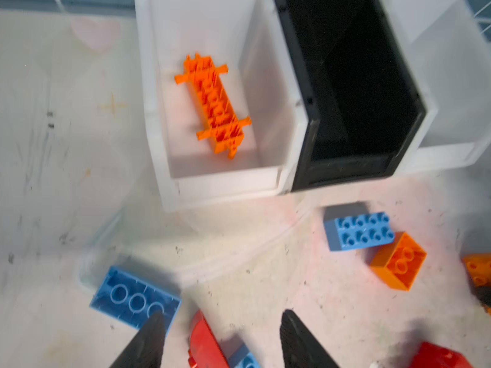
<question>In order to align with the upturned blue brick at x=132, y=296, should the arm translate left or right?</question>
<answer>left</answer>
<question>How much does the wrist need to advance for the fingertips to be even with the upturned blue brick at x=132, y=296? Give it in millimeters. Number only.</question>
<answer>52</answer>
